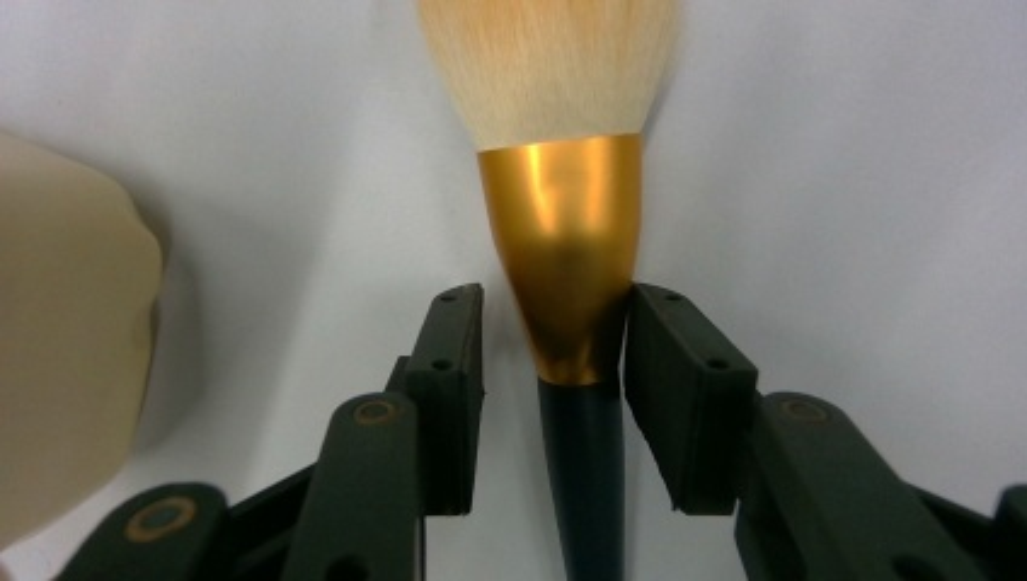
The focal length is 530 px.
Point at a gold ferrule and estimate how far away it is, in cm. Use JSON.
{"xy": [560, 185], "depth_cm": 8.2}
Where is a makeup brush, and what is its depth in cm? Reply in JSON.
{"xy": [551, 64], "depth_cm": 7.7}
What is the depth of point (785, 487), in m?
0.057
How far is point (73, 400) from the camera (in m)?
0.101
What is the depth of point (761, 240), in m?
0.110
